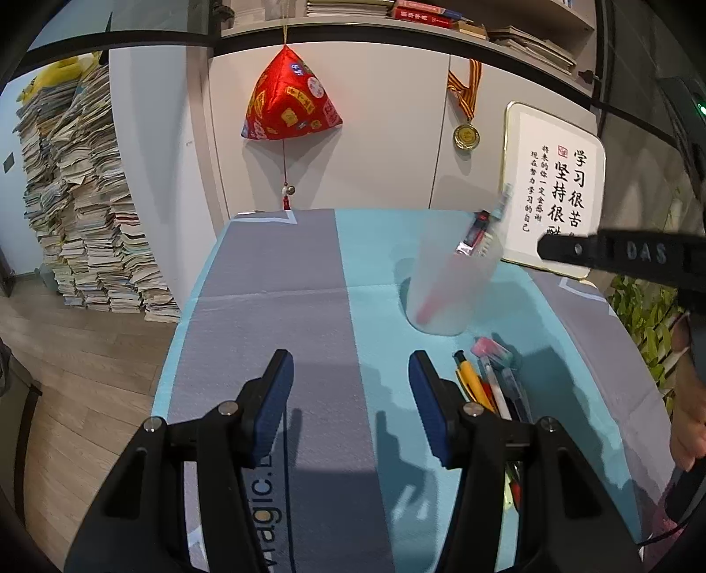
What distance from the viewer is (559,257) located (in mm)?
133

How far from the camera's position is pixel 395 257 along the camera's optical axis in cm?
33.4

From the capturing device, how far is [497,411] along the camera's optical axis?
0.179 m

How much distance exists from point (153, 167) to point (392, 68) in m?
0.570

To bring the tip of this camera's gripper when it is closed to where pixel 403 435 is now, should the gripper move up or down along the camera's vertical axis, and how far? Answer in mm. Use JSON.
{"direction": "down", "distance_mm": 75}

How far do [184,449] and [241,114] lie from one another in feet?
2.016

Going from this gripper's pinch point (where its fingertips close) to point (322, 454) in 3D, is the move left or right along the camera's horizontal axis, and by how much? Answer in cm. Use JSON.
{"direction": "left", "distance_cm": 2.2}

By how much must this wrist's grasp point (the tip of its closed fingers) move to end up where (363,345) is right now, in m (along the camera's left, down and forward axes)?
(-0.008, 0.017, 0.106)

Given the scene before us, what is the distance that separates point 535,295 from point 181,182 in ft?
2.301

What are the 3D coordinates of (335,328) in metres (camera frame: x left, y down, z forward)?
(0.018, 0.038, 0.250)

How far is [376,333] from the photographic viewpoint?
24.8 cm

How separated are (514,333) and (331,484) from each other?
0.228m

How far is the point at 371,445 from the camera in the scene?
0.559 feet

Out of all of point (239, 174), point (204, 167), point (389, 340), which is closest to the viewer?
point (389, 340)

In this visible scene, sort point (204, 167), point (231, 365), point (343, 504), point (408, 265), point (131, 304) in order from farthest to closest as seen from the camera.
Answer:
point (131, 304) > point (204, 167) > point (408, 265) > point (231, 365) > point (343, 504)

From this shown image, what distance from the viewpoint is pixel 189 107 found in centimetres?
37.9

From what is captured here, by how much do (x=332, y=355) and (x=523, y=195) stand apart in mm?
326

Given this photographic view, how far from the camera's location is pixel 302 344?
0.234 m

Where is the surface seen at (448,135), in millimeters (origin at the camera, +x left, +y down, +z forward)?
(-218, -352, 528)

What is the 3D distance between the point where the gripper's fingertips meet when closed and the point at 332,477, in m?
0.098

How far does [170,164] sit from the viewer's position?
1.487 ft

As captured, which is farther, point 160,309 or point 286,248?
point 160,309

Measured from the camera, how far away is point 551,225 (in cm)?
30.8

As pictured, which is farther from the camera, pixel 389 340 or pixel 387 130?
pixel 387 130

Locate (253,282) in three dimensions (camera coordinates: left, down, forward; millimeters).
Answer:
(113, -6, 289)

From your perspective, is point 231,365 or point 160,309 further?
point 160,309

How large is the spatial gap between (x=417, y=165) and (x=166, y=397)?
2.089 ft
